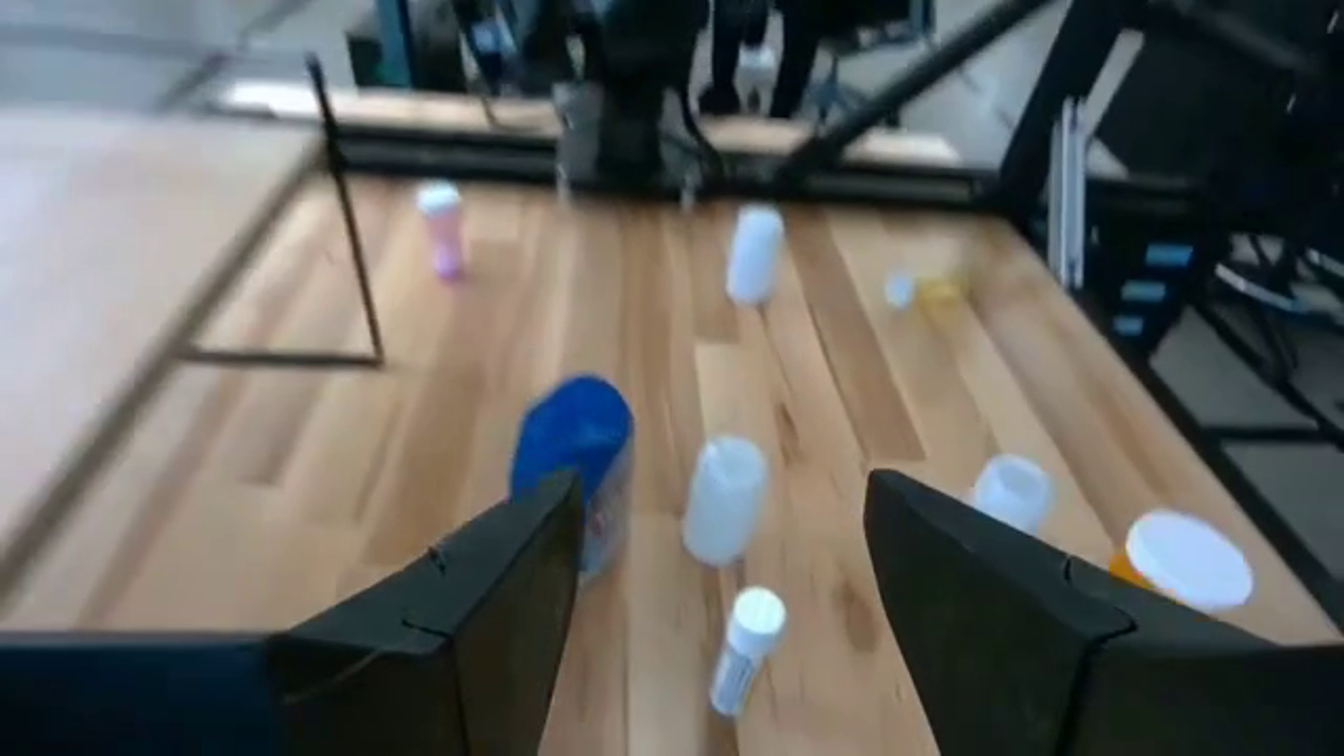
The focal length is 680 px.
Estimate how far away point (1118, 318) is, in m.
0.715
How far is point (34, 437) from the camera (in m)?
0.174
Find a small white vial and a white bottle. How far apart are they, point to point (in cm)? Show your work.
Small white vial: at (759, 618), depth ≈ 23.9 cm
White bottle: at (759, 240), depth ≈ 47.2 cm
Gap across the image ≈ 18.4 cm
Depth gap = 47.2 - 23.9 = 23.3 cm
Total distance = √(gap across the image² + depth gap²) = √(18.4² + 23.3²) = 29.7 cm
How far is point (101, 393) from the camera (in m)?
0.187
